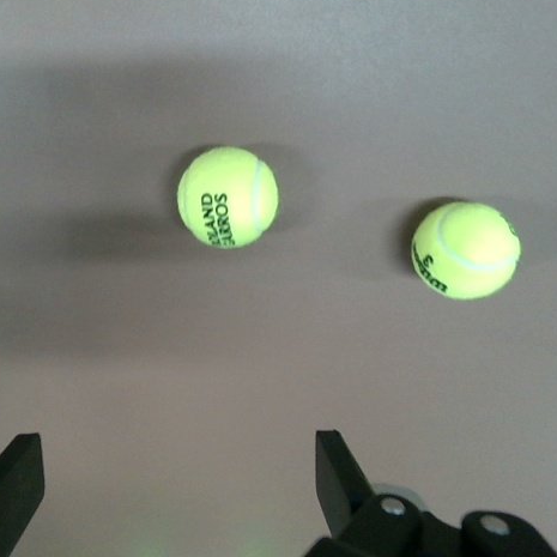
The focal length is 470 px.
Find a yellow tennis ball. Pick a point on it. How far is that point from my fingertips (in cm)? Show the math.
Where the fingertips would meet: at (179, 440), depth ≈ 16.4 cm
Yellow tennis ball: at (466, 246), depth ≈ 30.1 cm
Ahead = object depth - fingertip depth = 30.1 - 16.4 = 13.7 cm
Right of the fingertips ≈ 17.9 cm
Down from the fingertips ≈ -7.6 cm
Total distance = sqrt(ahead^2 + right^2 + down^2) = sqrt(13.7^2 + 17.9^2 + (-7.6)^2) = 23.8 cm
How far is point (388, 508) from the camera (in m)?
0.103
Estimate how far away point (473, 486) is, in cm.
47.2
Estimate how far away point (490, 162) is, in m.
0.330
